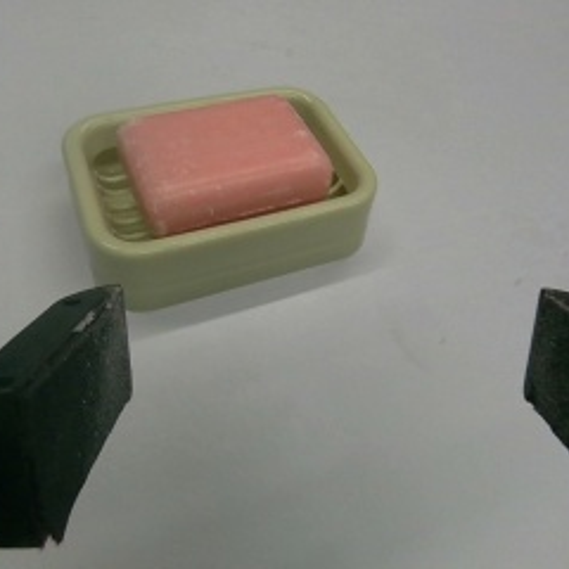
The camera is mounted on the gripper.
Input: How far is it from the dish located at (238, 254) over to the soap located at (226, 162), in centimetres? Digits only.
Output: 3.6
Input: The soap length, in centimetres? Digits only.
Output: 7.4
